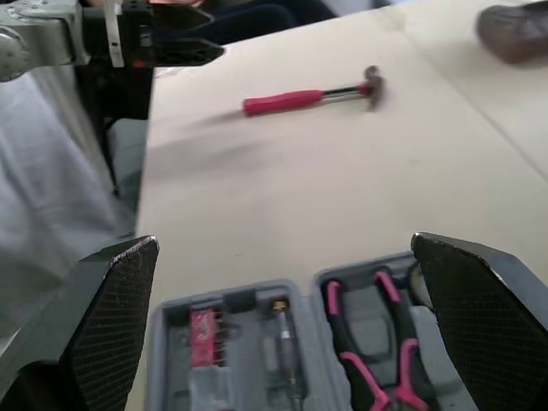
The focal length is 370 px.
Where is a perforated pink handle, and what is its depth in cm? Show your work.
Pixel: (301, 99)
Edges: (244, 107), (323, 96)
Size in the image = sqrt((323 - 244)^2 + (107 - 96)^2) = 80 px
Real size ≈ 10.0 cm
Distance from the camera = focal length * real size / size in the image = 370 * 10.0 / 80 = 46.2 cm
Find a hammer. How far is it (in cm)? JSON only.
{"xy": [370, 89], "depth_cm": 45.1}
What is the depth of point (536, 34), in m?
0.420
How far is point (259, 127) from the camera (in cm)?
46.2
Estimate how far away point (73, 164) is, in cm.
82.9
